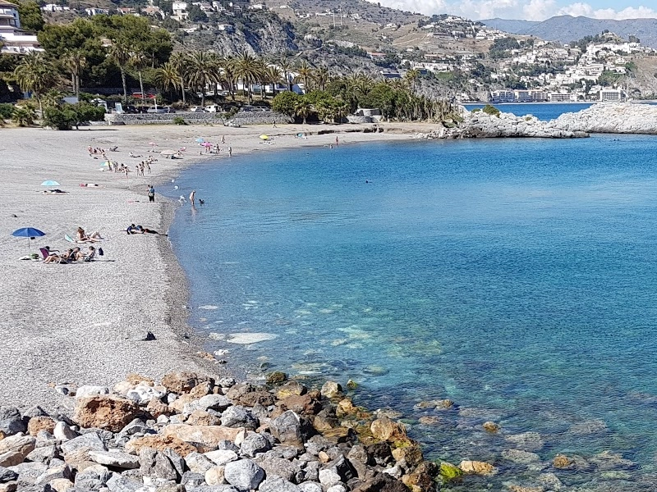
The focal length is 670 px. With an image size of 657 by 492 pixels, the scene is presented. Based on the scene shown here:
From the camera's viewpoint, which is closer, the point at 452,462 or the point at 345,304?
the point at 452,462

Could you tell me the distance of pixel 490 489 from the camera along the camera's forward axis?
14.1 meters

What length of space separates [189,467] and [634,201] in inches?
1970

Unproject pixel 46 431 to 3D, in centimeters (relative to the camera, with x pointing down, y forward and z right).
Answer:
(386, 1391, -586)

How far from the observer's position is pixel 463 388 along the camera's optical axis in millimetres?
18984

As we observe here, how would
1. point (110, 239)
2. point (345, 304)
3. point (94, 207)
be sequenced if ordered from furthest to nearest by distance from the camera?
point (94, 207) > point (110, 239) > point (345, 304)

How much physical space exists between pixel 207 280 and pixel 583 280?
1700 cm

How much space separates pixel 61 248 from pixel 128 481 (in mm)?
23046

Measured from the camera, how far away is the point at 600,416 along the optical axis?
17.2m

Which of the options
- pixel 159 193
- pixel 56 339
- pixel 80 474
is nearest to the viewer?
pixel 80 474

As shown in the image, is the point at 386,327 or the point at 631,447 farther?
the point at 386,327

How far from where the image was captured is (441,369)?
2030 cm

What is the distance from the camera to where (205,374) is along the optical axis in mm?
19391

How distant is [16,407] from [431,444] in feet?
32.2

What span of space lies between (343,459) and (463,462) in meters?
3.03

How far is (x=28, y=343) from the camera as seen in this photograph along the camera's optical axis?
20250 millimetres

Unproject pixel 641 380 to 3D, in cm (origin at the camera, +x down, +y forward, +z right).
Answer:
(391, 1936, 906)

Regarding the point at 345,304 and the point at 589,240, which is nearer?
the point at 345,304

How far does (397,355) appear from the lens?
21.4m

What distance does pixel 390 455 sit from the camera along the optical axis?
14938 millimetres

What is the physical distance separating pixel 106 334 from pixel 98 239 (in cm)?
1386

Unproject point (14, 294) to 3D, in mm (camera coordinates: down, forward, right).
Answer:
(1816, 24891, -11676)

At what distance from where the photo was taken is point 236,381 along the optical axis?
19.1 m
